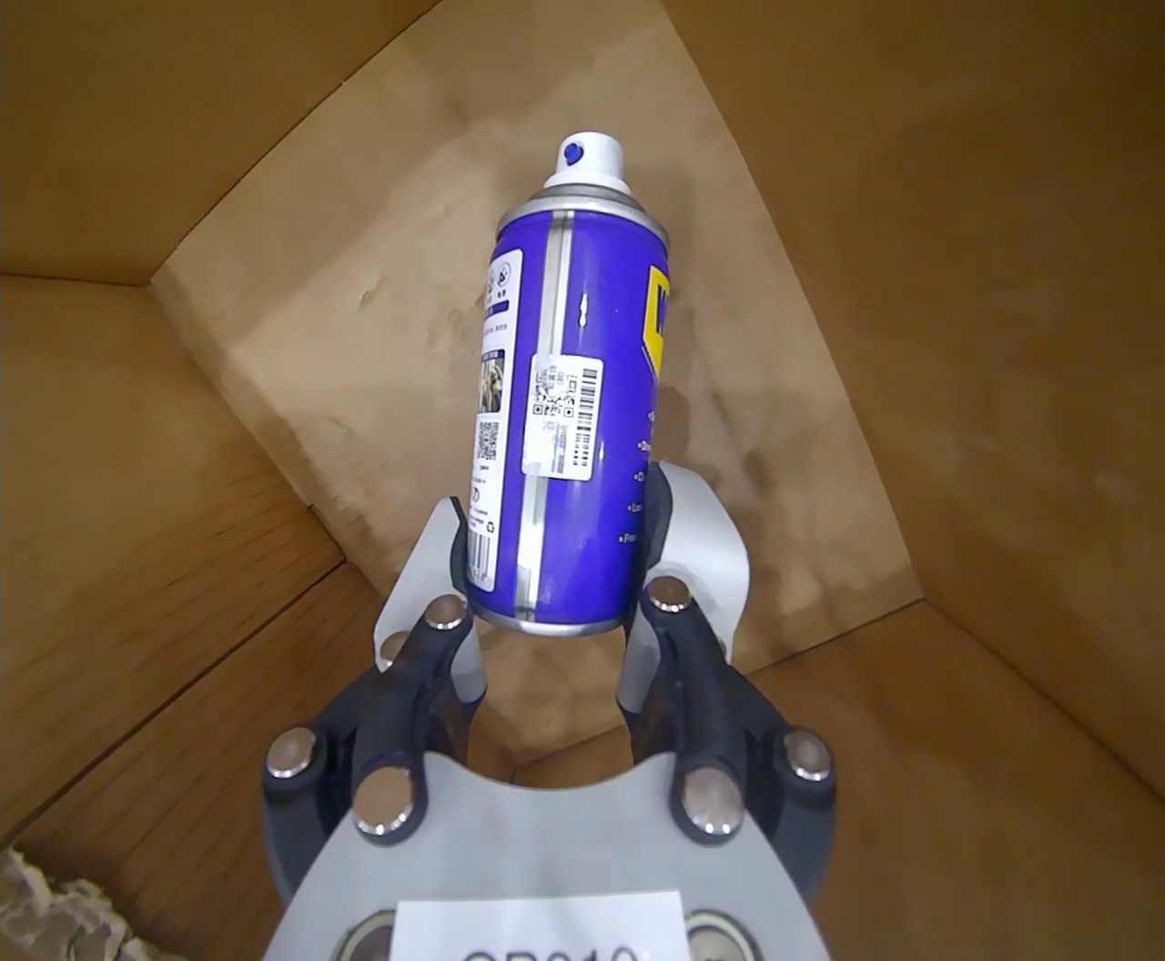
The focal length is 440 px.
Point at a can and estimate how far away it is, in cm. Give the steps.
Location: (576, 288)
Endpoints: (540, 633), (594, 133)
Span in the image = √((594 − 540)² + (633 − 133)²) = 503 px
Real span ≈ 11.6 cm
Depth = focal length × real span / span in the image = 440 × 11.6 / 503 = 10.1 cm
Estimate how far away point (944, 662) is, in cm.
15.2
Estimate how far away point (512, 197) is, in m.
0.16
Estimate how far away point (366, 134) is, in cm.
15.2
